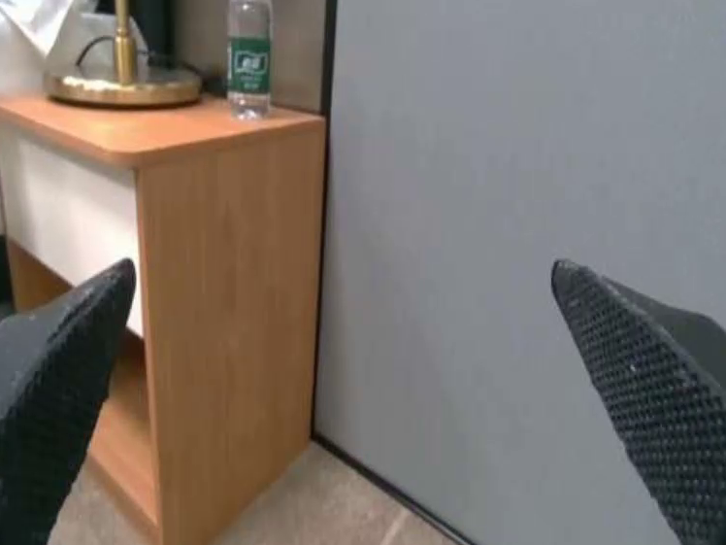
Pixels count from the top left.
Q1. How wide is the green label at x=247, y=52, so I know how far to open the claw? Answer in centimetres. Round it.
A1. 5cm

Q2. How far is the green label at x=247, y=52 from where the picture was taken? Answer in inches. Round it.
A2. 24in

